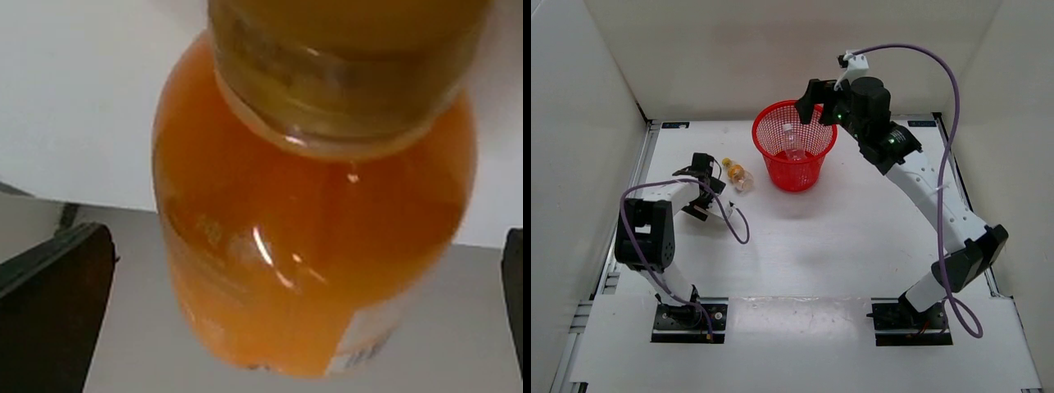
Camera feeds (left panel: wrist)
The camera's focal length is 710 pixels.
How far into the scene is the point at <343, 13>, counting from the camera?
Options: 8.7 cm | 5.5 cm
8.7 cm
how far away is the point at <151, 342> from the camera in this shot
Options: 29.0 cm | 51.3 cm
51.3 cm
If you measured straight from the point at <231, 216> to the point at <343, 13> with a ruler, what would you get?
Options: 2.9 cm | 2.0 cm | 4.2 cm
4.2 cm
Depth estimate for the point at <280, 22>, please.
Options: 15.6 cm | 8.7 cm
8.7 cm
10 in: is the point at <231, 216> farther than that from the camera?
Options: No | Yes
No
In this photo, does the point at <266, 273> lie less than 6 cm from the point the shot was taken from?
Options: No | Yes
No
